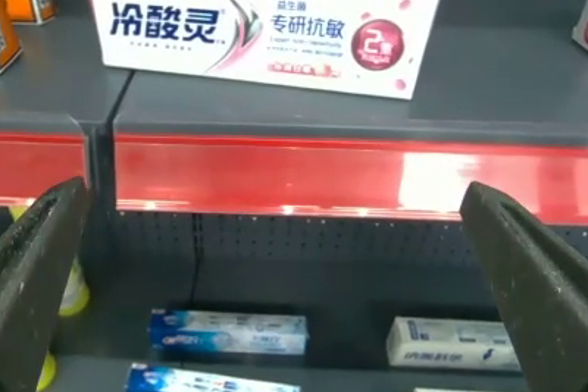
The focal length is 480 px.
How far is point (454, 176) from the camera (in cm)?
24.7
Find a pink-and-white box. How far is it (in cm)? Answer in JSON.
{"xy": [263, 25], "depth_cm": 26.4}
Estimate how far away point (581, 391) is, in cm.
8.3
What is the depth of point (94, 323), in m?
0.666
